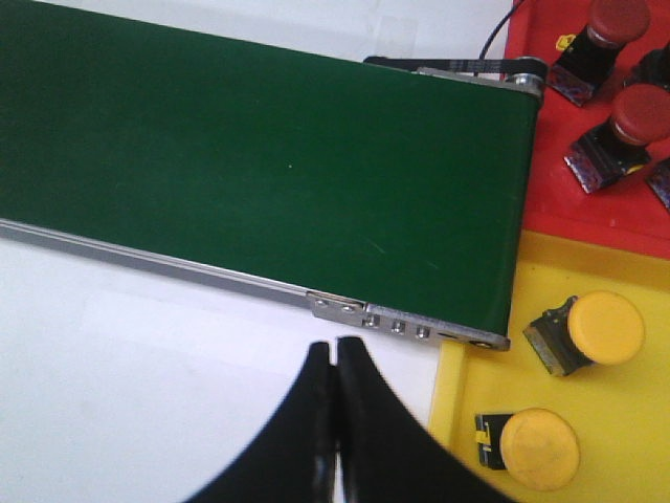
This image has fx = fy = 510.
<question>how far left-right is the yellow button at (x=605, y=325) relative to the hand
[A] right 14 cm
[B] left 14 cm</question>
<answer>A</answer>
<question>Horizontal and vertical move so the jaws point at the yellow tray at (x=615, y=408)?
[A] right 17 cm, down 14 cm
[B] left 17 cm, up 14 cm
[C] right 17 cm, up 14 cm
[D] left 17 cm, down 14 cm</question>
<answer>A</answer>
<question>How far away along the pointing direction is the long green conveyor belt from the gripper fingertips?
[A] 37 cm
[B] 66 cm
[C] 21 cm
[D] 11 cm</question>
<answer>C</answer>
<question>Is the gripper lined up with the long green conveyor belt to within 1.1 cm?
[A] Yes
[B] No</question>
<answer>B</answer>
<question>My fingers vs the red tray at (x=624, y=217): how far apart, left to right?
[A] right 20 cm
[B] left 20 cm</question>
<answer>A</answer>
<question>Estimate how much forward motion is left before the fingertips draw even with the red tray at (x=624, y=217).
[A] 16 cm
[B] 25 cm</question>
<answer>B</answer>
<question>What is the projected distance from the fingertips to the yellow tray at (x=615, y=408) along the approach direction?
[A] 30 cm
[B] 17 cm</question>
<answer>B</answer>
